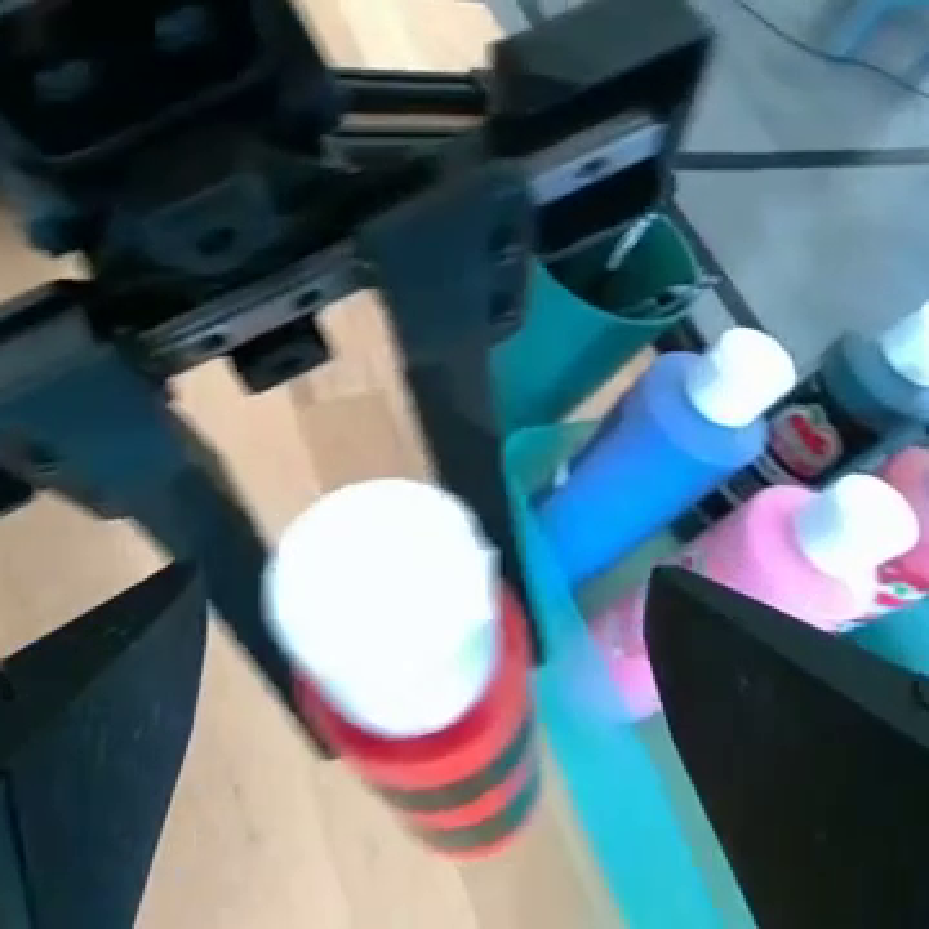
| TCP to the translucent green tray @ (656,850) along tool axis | 0.136 m |
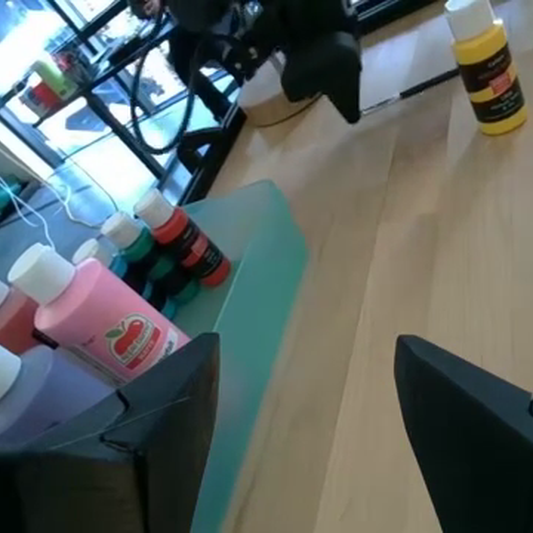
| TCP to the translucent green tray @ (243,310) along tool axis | 0.188 m |
